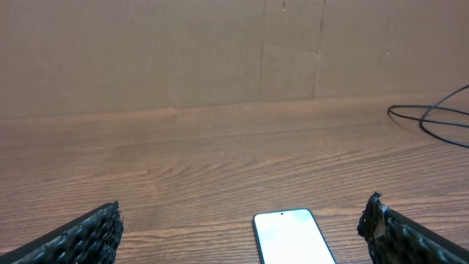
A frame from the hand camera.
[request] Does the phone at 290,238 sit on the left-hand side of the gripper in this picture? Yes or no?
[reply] no
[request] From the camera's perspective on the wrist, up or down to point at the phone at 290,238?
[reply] down
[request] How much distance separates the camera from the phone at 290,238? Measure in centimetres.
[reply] 26.8 cm
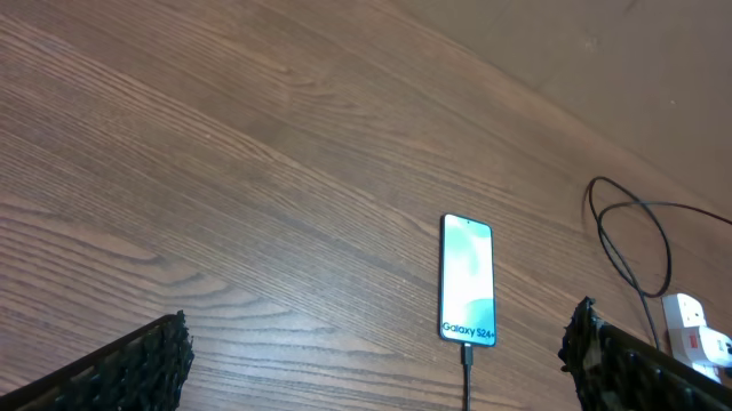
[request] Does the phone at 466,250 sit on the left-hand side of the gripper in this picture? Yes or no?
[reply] no
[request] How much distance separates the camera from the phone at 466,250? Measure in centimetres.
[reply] 47.0 cm
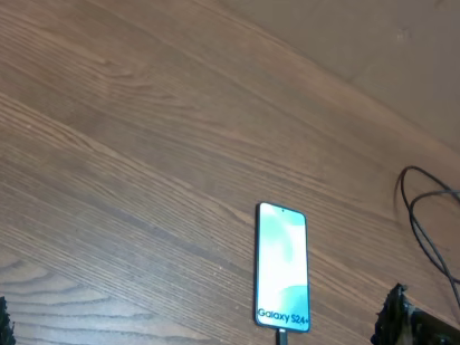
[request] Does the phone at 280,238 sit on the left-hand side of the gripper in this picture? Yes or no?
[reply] no
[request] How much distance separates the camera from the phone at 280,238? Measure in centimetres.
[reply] 47.0 cm
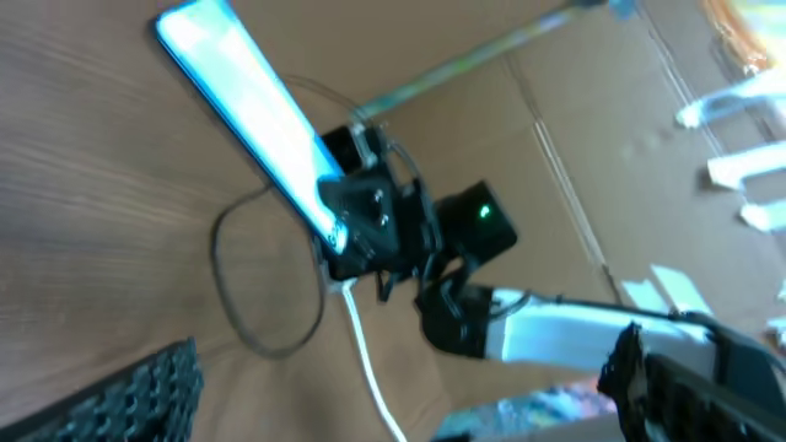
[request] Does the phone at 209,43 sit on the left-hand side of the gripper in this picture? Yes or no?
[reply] yes
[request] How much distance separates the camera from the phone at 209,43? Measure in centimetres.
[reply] 19.7 cm
